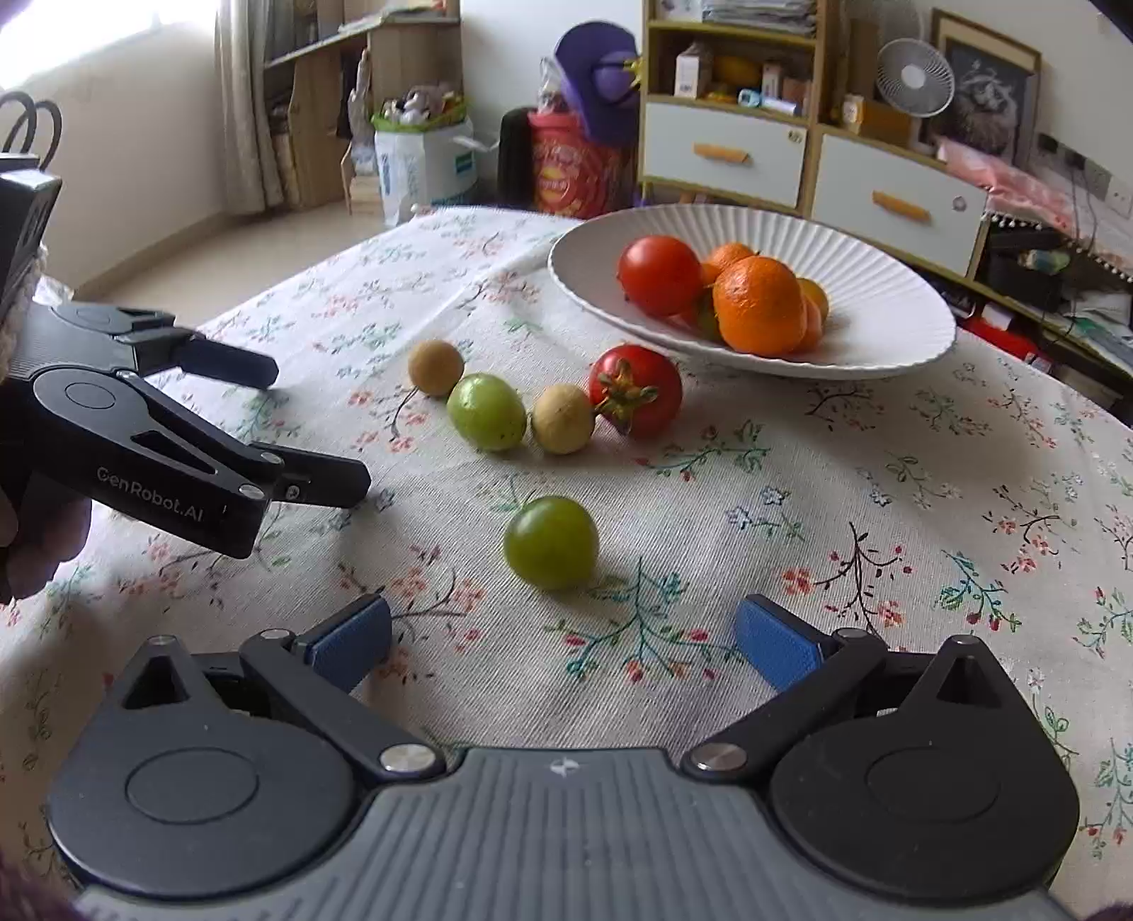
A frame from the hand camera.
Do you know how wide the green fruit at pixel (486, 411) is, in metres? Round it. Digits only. 0.03
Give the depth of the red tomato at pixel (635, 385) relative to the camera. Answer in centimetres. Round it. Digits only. 19
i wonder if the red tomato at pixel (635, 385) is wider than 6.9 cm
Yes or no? No.
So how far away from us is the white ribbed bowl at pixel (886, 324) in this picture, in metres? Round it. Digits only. 0.22
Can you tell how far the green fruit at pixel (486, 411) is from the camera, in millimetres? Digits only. 188
